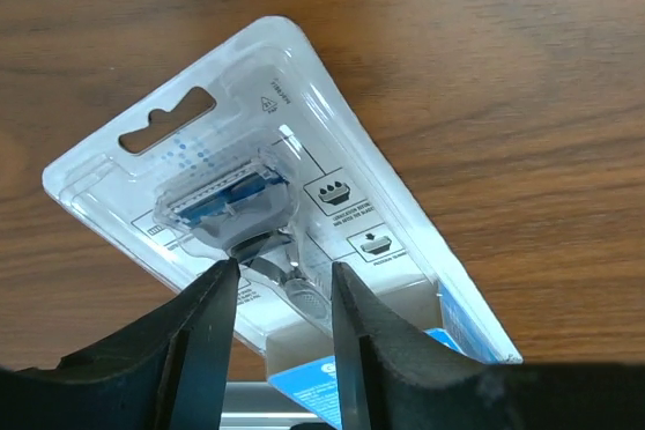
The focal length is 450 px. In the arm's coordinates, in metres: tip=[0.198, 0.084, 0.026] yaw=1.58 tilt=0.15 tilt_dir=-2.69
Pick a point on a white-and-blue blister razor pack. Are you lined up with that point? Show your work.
White-and-blue blister razor pack: pixel (273, 180)
Where the gripper would land: (283, 262)
Error right in the picture ≈ -0.003 m
Error up in the picture ≈ 0.029 m
Picture right, in the arm's axes = (cos(yaw), sin(yaw)) = (cos(1.58), sin(1.58)) = (-0.009, 1.000)
Picture up, in the arm's axes = (-sin(yaw), cos(yaw)) = (-1.000, -0.009)
Move = error right · picture right + error up · picture up = -0.003 · (-0.009, 1.000) + 0.029 · (-1.000, -0.009) = (-0.029, -0.003) m
New position = tip + move = (0.198, 0.084) + (-0.029, -0.003) = (0.169, 0.081) m
Length of the move = √((-0.029)² + (-0.003)²) = 0.029 m
Lined up (within 0.02 m)? 0.029 ≥ 0.02, so no
